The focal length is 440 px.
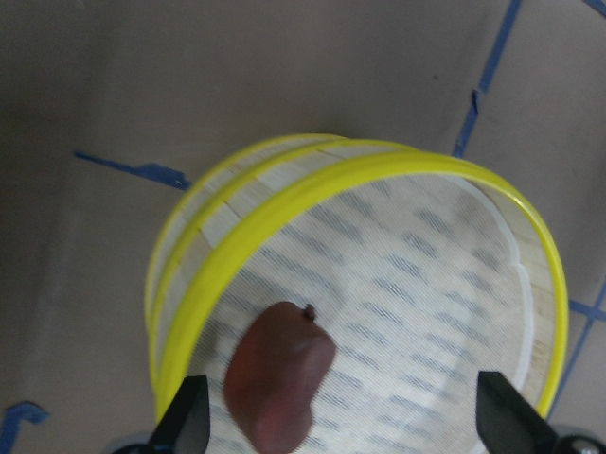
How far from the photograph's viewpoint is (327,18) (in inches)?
10.84

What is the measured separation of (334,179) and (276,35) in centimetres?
13.7

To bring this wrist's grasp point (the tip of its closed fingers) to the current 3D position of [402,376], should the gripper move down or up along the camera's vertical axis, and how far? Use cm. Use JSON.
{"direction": "down", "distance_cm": 3.0}

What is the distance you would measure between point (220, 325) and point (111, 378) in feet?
0.423

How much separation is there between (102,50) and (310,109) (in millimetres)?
125

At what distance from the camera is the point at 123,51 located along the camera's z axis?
0.789 ft

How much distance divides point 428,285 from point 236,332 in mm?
110

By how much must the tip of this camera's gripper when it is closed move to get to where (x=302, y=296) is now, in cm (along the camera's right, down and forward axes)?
(-1.4, -2.3, 6.0)

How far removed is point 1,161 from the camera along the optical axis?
23.3 cm

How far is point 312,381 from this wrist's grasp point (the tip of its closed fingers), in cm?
2.9

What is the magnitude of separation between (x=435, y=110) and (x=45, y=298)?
0.286 metres

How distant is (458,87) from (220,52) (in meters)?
0.175

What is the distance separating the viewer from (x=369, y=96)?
0.983 feet

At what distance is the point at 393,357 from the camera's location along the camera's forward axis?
25.1 centimetres

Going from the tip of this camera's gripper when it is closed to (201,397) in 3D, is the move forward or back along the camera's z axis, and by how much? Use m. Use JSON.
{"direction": "back", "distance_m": 0.023}

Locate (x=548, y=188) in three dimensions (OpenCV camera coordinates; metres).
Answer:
(0.212, -0.035, 0.382)

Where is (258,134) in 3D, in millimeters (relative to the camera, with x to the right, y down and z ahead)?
(-30, -60, 279)

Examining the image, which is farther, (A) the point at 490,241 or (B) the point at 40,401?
(B) the point at 40,401

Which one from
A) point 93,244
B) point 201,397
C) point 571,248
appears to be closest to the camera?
point 201,397

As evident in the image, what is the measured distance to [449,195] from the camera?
0.770 ft

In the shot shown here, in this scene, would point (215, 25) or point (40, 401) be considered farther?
point (40, 401)

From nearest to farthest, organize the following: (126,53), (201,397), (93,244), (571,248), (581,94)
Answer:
(201,397) < (126,53) < (93,244) < (581,94) < (571,248)

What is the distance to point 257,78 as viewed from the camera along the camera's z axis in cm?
27.0

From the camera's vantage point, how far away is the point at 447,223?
240mm

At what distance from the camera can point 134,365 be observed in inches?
11.42

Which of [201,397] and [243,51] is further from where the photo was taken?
[243,51]

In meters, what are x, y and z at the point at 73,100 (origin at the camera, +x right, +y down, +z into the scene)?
(-0.126, -0.070, 0.238)
